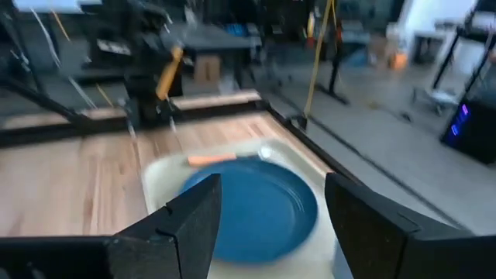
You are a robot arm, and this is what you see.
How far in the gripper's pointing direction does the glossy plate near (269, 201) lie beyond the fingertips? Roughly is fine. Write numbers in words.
Thirty-two centimetres
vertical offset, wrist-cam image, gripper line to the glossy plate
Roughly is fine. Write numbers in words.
Down by twenty-three centimetres
